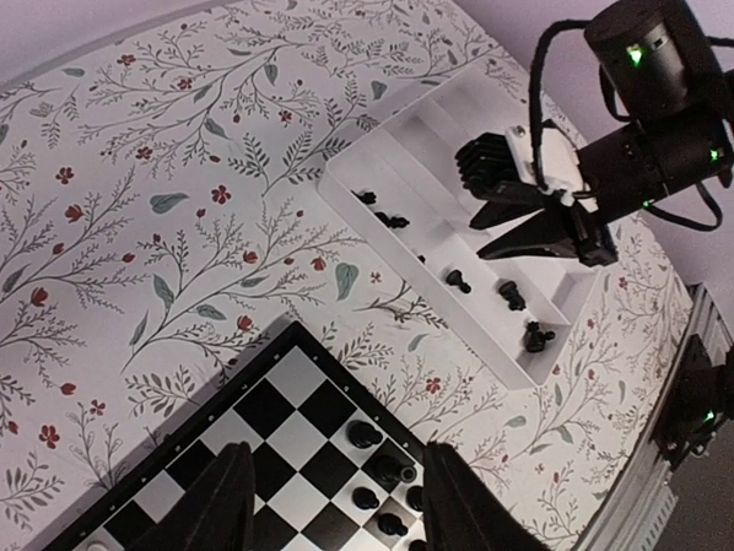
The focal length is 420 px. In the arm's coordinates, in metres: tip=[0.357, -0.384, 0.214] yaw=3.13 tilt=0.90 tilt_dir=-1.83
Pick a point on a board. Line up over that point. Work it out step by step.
Board: at (290, 404)
Going straight down, the gripper lands at: (254, 436)
Gap right in the image ~ 0.023 m
Gap up in the image ~ 0.024 m
Image right, in the arm's axes = (cos(yaw), sin(yaw)) = (cos(3.13), sin(3.13)) = (-1.000, 0.012)
Image up, in the arm's axes = (-sin(yaw), cos(yaw)) = (-0.012, -1.000)
Move = gap right * image right + gap up * image up = 0.023 * (-1.000, 0.012) + 0.024 * (-0.012, -1.000) = (-0.023, -0.024) m
Goal = tip + move = (0.357, -0.384) + (-0.023, -0.024) = (0.334, -0.408) m
Length of the move = sqrt((-0.023)**2 + (-0.024)**2) = 0.033 m
Lined up before moving (within 0.02 m)? 0.033 >= 0.02, so no
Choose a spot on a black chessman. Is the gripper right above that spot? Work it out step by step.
Black chessman: at (508, 290)
Going straight down, the gripper lands at: (254, 436)
Gap right in the image ~ 0.225 m
Gap up in the image ~ 0.127 m
Image right, in the arm's axes = (cos(yaw), sin(yaw)) = (cos(3.13), sin(3.13)) = (-1.000, 0.012)
Image up, in the arm's axes = (-sin(yaw), cos(yaw)) = (-0.012, -1.000)
Move = gap right * image right + gap up * image up = 0.225 * (-1.000, 0.012) + 0.127 * (-0.012, -1.000) = (-0.227, -0.124) m
Goal = tip + move = (0.357, -0.384) + (-0.227, -0.124) = (0.130, -0.508) m
Length of the move = sqrt((-0.227)**2 + (-0.124)**2) = 0.259 m
Lined up (within 0.02 m)? 0.259 >= 0.02, so no
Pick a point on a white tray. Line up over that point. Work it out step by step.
White tray: at (403, 161)
Going straight down, the gripper lands at: (254, 436)
Gap right in the image ~ 0.114 m
Gap up in the image ~ 0.236 m
Image right, in the arm's axes = (cos(yaw), sin(yaw)) = (cos(3.13), sin(3.13)) = (-1.000, 0.012)
Image up, in the arm's axes = (-sin(yaw), cos(yaw)) = (-0.012, -1.000)
Move = gap right * image right + gap up * image up = 0.114 * (-1.000, 0.012) + 0.236 * (-0.012, -1.000) = (-0.117, -0.235) m
Goal = tip + move = (0.357, -0.384) + (-0.117, -0.235) = (0.240, -0.619) m
Length of the move = sqrt((-0.117)**2 + (-0.235)**2) = 0.263 m
Lined up before moving (within 0.02 m)? 0.263 >= 0.02, so no
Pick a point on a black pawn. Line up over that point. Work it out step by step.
Black pawn: at (388, 523)
Going straight down, the gripper lands at: (254, 436)
Gap right in the image ~ 0.093 m
Gap up in the image ~ -0.065 m
Image right, in the arm's axes = (cos(yaw), sin(yaw)) = (cos(3.13), sin(3.13)) = (-1.000, 0.012)
Image up, in the arm's axes = (-sin(yaw), cos(yaw)) = (-0.012, -1.000)
Move = gap right * image right + gap up * image up = 0.093 * (-1.000, 0.012) + (-0.065) * (-0.012, -1.000) = (-0.092, 0.066) m
Goal = tip + move = (0.357, -0.384) + (-0.092, 0.066) = (0.265, -0.318) m
Length of the move = sqrt((-0.092)**2 + 0.066**2) = 0.113 m
Lined up before moving (within 0.02 m)? 0.113 >= 0.02, so no
